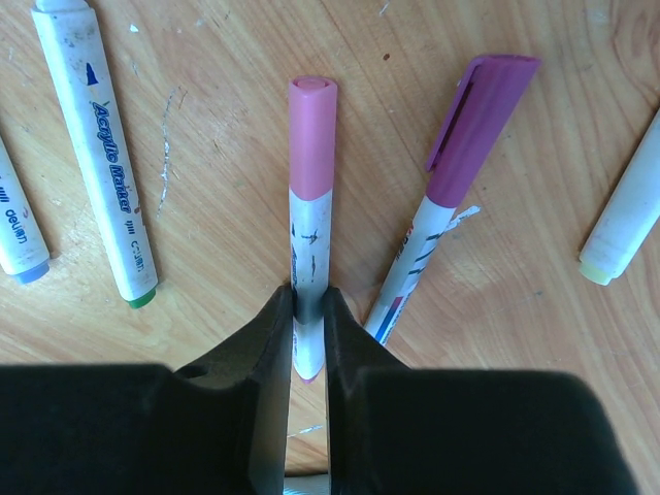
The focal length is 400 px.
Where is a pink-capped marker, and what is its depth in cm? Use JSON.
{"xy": [312, 95], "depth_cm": 9.6}
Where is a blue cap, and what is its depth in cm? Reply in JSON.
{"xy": [39, 270], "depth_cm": 13.5}
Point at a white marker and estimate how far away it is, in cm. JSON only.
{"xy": [67, 25], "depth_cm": 8.6}
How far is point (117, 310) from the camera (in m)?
0.158
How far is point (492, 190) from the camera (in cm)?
12.3
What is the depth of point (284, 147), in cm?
11.4
